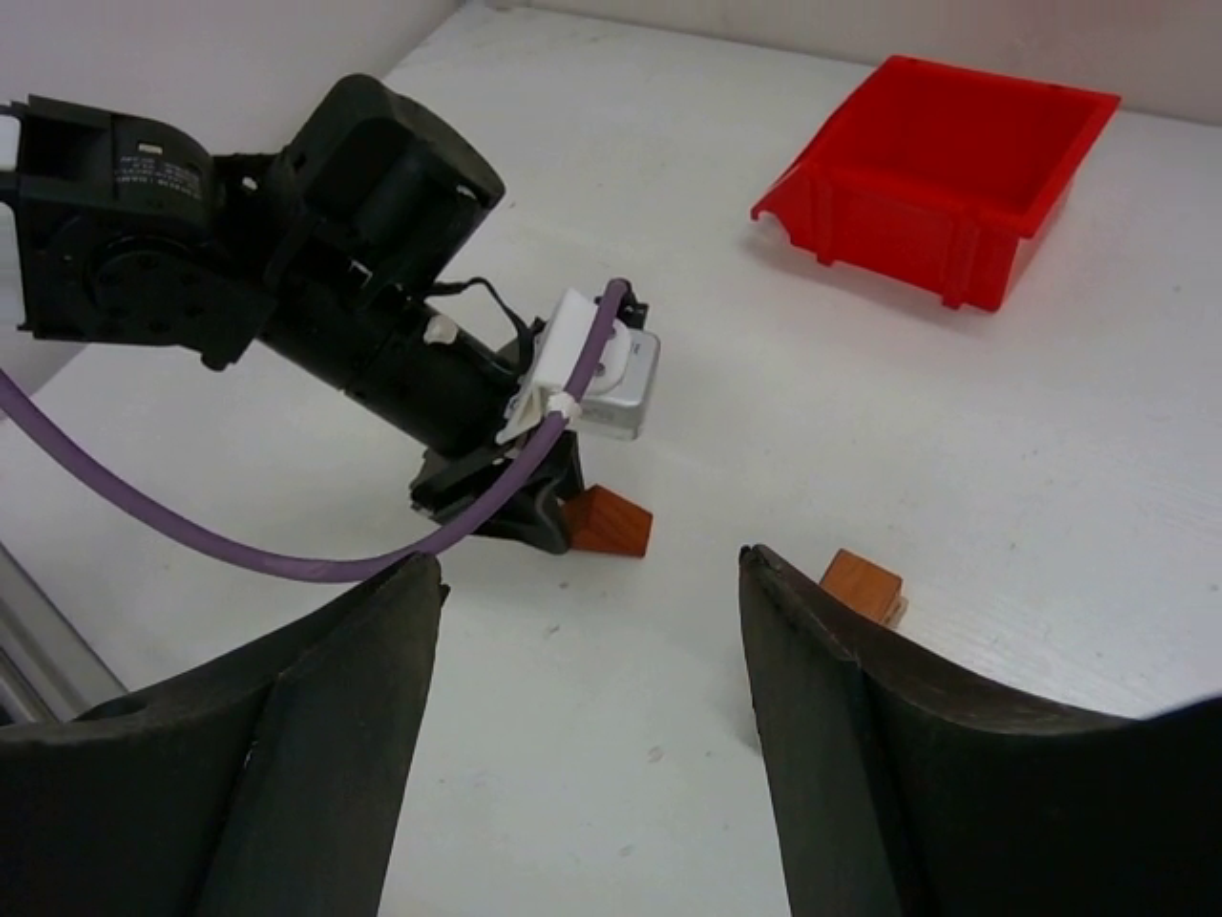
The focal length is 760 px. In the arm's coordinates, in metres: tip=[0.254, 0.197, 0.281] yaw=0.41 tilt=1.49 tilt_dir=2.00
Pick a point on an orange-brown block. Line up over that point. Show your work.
Orange-brown block: pixel (608, 524)
Going straight down, the gripper lands at: (734, 807)
Error right in the picture ≈ -0.054 m
Error up in the picture ≈ 0.147 m
Picture right, in the arm's axes = (cos(yaw), sin(yaw)) = (cos(0.41), sin(0.41)) = (0.917, 0.399)
Picture up, in the arm's axes = (-sin(yaw), cos(yaw)) = (-0.399, 0.917)
Move = error right * picture right + error up * picture up = -0.054 * (0.917, 0.399) + 0.147 * (-0.399, 0.917) = (-0.108, 0.113) m
New position = tip + move = (0.254, 0.197) + (-0.108, 0.113) = (0.146, 0.310) m
Length of the move = sqrt((-0.108)^2 + 0.113^2) = 0.156 m
Lined up before the move (within 0.02 m)? 0.156 >= 0.02, so no
